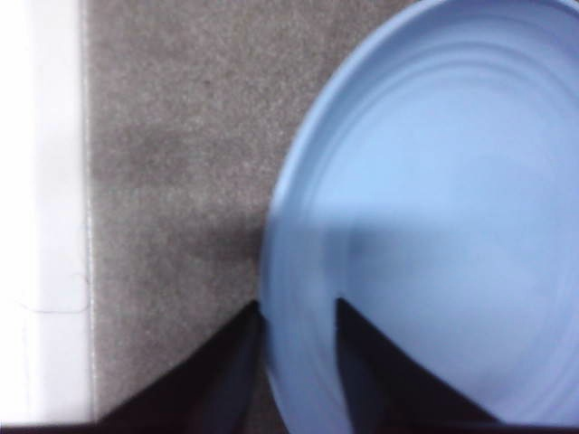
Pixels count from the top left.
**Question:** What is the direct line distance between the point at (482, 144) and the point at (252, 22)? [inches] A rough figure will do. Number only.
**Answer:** 4

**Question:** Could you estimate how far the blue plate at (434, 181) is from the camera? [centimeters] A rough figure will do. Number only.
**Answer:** 14

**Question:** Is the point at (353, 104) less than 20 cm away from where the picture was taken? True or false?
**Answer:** True.

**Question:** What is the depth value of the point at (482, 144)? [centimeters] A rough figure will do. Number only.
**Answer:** 14

